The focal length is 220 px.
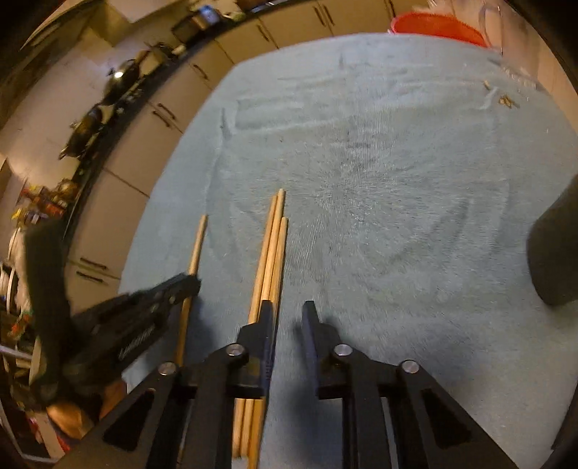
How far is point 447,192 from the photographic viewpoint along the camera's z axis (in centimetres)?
13.6

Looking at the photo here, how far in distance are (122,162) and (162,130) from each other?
10.72 inches

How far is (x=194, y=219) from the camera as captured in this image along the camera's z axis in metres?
0.241

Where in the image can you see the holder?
[552, 252]

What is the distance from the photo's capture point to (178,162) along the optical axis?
31.0 centimetres

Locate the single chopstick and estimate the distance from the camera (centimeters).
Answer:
(197,245), 22.0 centimeters

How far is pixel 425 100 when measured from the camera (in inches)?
6.62

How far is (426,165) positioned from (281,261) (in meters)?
0.149

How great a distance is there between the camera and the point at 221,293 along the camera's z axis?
0.191 m

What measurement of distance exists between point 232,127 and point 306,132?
12.9 cm

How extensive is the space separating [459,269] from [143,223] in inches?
15.31

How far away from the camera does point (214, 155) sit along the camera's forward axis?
271 mm

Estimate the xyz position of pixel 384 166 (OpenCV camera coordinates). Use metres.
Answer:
(0.085, -0.071, 0.166)

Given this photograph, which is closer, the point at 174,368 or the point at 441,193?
the point at 174,368

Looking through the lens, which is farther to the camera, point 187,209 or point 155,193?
point 155,193

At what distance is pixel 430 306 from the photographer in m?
0.120

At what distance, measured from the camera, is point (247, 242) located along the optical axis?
0.646ft

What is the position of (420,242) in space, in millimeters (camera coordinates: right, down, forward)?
(97, -6, 136)

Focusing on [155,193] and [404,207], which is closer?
[404,207]
